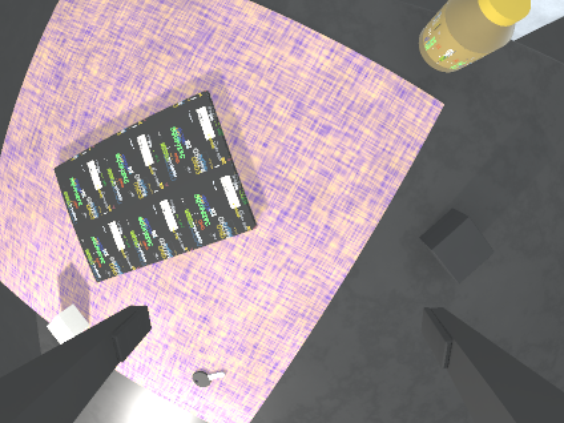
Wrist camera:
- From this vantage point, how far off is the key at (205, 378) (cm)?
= 34.9
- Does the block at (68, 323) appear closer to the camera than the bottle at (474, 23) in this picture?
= no
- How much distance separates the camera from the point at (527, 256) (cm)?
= 29.2
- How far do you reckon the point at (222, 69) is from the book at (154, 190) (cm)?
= 12.1
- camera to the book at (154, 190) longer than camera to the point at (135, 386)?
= no
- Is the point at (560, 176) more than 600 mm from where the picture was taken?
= no
